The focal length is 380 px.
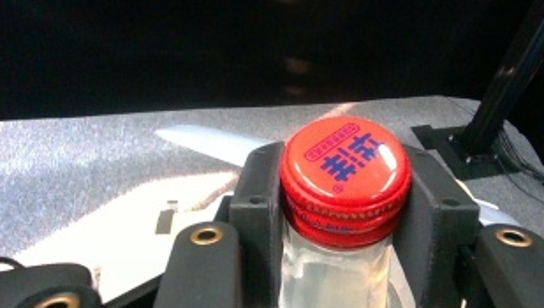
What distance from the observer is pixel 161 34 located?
121.1cm

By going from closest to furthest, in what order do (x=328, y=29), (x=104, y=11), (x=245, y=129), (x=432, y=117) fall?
(x=104, y=11) < (x=328, y=29) < (x=245, y=129) < (x=432, y=117)

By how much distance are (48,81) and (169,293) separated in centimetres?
143.7

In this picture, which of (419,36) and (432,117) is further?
(432,117)

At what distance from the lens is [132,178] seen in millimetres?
1457

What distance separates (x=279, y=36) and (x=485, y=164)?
3.347 ft

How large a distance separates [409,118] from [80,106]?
53.73 inches

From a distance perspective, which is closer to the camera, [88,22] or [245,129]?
[88,22]

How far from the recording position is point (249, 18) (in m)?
1.205

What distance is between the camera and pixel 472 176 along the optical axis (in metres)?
1.513

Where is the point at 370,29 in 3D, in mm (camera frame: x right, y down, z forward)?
(337, -427, 1288)

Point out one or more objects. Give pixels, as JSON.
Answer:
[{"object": "red cap", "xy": [345, 166]}]

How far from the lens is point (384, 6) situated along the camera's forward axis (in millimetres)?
1230

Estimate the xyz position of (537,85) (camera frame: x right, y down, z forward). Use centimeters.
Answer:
(96.7, -25.1, 132.2)

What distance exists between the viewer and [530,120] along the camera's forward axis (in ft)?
4.502

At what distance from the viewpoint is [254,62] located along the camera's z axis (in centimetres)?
133.2

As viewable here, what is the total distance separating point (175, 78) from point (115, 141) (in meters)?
0.444

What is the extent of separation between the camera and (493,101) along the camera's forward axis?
140.8cm
